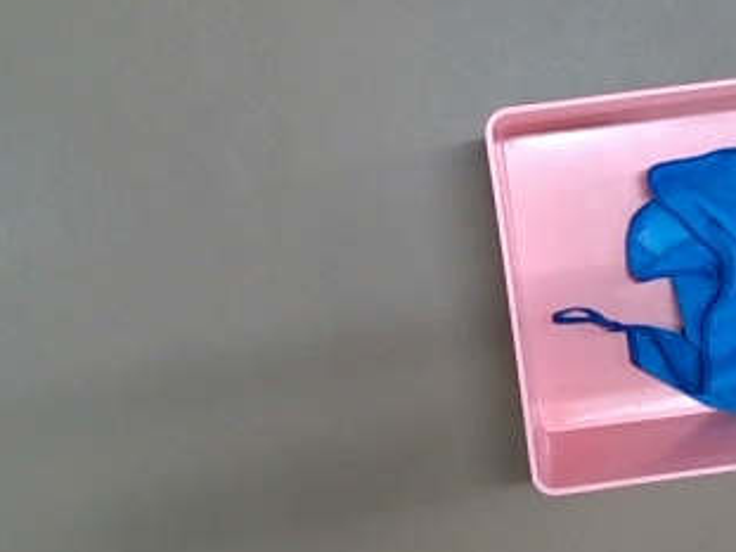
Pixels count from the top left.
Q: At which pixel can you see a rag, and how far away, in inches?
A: 727,285, 23.6 inches
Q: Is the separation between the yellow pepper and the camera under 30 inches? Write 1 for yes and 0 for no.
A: I can't answer that: there isn't a yellow pepper in the photo.
